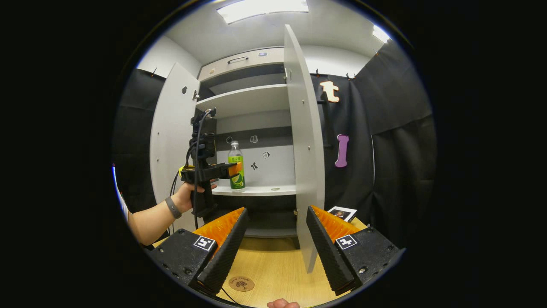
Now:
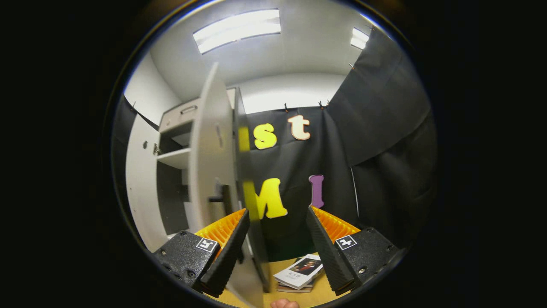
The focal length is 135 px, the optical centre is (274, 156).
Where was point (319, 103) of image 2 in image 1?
[347, 75]
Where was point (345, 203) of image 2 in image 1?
[364, 167]
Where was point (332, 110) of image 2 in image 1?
[358, 82]
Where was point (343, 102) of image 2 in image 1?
[368, 78]
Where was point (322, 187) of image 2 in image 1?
[347, 147]
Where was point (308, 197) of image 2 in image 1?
[335, 153]
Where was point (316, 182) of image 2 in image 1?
[342, 141]
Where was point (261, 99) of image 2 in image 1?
hidden
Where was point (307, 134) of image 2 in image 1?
[337, 98]
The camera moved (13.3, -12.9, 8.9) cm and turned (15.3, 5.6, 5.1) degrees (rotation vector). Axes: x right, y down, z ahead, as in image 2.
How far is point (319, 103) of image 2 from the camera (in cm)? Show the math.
Match in image 1: (347, 75)
Lens distortion: too large to triangulate
Estimated depth ≈ 136.8 cm
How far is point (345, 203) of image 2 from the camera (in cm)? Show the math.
Match in image 1: (364, 167)
Lens distortion: too large to triangulate
Estimated depth ≈ 102.4 cm
